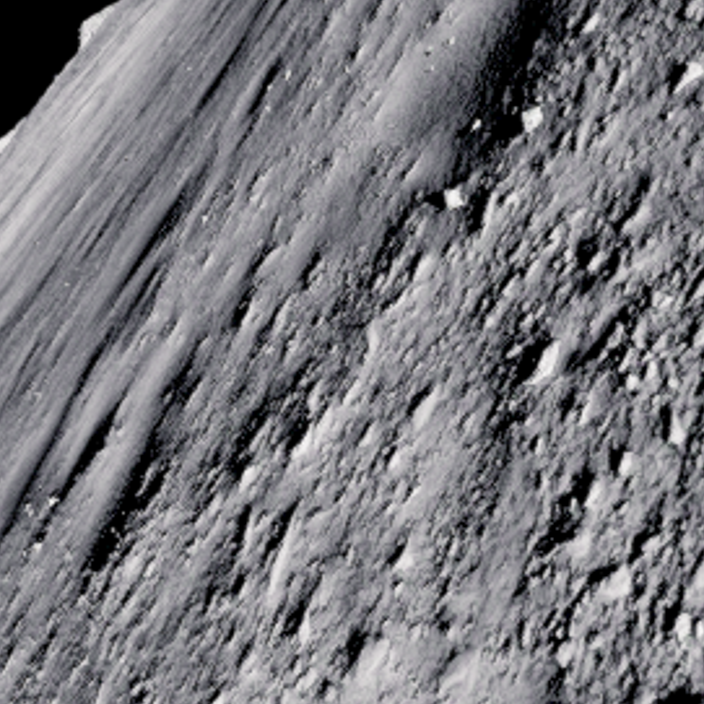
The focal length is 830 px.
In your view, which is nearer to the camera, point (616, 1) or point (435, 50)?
point (616, 1)

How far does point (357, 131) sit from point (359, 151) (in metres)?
0.18

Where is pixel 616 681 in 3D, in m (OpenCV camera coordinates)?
(0.35, 0.42, 1.08)

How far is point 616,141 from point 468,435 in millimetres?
665

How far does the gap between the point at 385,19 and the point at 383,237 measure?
156 centimetres

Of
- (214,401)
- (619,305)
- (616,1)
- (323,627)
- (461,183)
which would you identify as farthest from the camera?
(214,401)

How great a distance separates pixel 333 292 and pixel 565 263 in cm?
107

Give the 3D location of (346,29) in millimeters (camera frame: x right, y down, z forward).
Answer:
(-12, -1599, 4022)

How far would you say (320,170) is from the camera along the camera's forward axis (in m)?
3.27

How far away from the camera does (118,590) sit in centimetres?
293

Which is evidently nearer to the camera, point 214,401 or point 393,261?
point 393,261

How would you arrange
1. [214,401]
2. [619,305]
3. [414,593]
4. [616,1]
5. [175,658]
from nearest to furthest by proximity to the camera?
[619,305] < [414,593] < [616,1] < [175,658] < [214,401]

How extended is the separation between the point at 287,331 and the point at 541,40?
3.95 ft

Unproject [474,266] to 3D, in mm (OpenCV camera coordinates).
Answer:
(288, -204, 1886)

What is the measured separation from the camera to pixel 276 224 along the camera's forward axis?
3426 millimetres

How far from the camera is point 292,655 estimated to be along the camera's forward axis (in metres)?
1.80

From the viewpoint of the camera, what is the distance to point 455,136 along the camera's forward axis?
231 centimetres

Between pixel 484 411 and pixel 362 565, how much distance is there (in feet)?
1.35

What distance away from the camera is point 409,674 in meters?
1.45

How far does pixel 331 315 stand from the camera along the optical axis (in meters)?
2.48

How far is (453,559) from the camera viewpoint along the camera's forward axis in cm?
148

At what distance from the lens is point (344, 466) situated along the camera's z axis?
198 centimetres

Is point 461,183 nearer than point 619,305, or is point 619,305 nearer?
point 619,305
